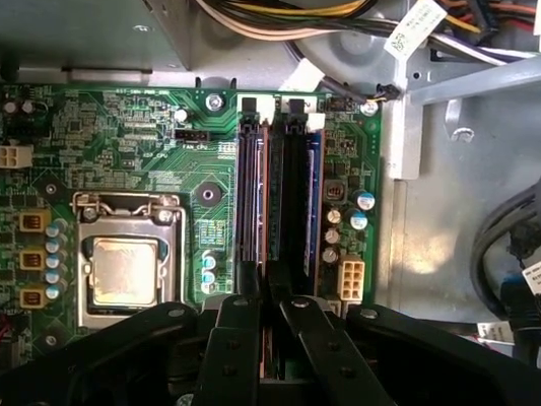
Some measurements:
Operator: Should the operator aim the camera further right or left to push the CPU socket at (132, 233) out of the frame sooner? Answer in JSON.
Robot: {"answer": "right"}
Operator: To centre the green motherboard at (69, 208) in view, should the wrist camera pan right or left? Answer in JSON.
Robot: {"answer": "left"}
